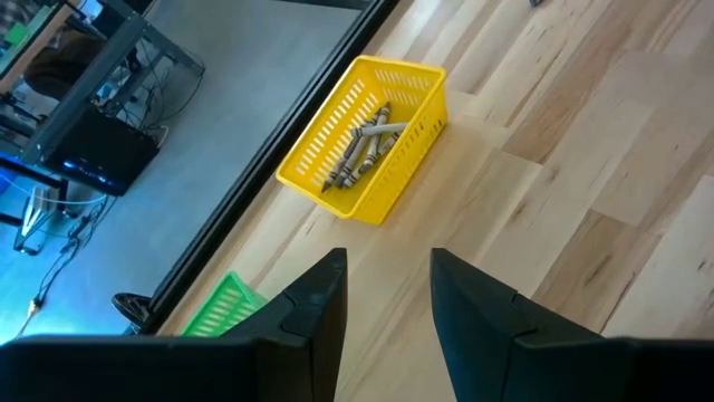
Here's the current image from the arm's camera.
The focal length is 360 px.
- The yellow bin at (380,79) - up or down from the gripper's centerline in the wrist image?
A) up
B) down
- A) up
- how far do I still have to push forward to be even with the yellow bin
A) 51.4 centimetres
B) 29.8 centimetres
C) 17.3 centimetres
- B) 29.8 centimetres
